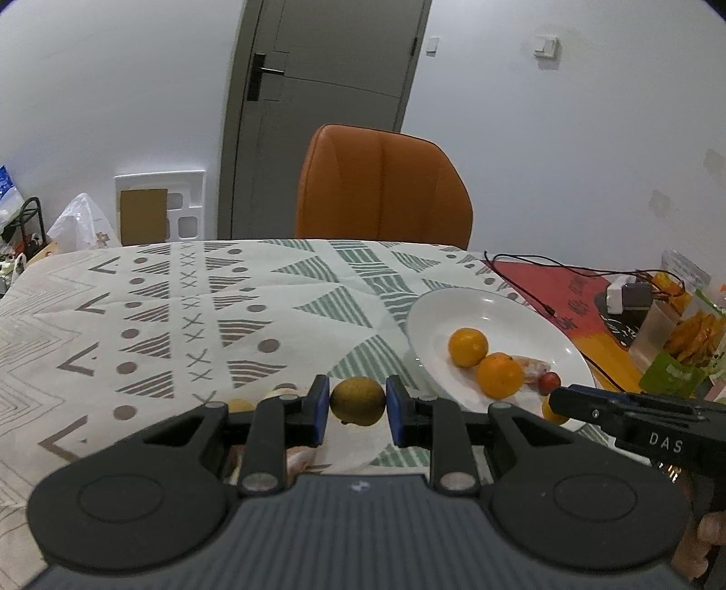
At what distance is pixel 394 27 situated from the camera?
1.254 meters

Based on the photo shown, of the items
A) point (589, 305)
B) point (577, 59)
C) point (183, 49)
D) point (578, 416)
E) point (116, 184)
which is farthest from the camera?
point (116, 184)

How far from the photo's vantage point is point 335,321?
1.075 feet

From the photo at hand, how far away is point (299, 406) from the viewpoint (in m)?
0.104

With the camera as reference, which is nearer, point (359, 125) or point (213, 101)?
point (213, 101)

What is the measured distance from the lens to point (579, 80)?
2.225ft

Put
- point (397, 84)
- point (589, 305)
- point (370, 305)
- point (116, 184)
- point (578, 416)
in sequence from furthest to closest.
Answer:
point (397, 84)
point (116, 184)
point (589, 305)
point (370, 305)
point (578, 416)

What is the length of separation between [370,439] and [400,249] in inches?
13.65

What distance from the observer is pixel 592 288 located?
2.037 feet

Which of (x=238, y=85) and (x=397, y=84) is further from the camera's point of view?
(x=397, y=84)

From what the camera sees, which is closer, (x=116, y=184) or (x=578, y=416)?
(x=578, y=416)

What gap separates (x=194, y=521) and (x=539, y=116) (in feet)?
3.947

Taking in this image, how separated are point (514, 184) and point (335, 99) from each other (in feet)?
3.096

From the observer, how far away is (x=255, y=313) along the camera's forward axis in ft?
0.992

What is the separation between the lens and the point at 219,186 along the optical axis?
4.737 ft

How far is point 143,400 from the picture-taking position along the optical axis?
200 mm

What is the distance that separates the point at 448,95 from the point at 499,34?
39.1cm

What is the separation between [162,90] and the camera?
1.073 m

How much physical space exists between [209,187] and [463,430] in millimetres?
1640

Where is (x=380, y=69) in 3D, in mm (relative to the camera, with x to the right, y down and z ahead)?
(101, -1156, 1377)

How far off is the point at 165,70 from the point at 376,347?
1540 millimetres

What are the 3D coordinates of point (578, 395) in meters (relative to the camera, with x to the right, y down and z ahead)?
(0.132, 0.056, 0.167)

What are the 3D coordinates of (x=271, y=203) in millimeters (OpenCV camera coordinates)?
(-440, -497, 1591)
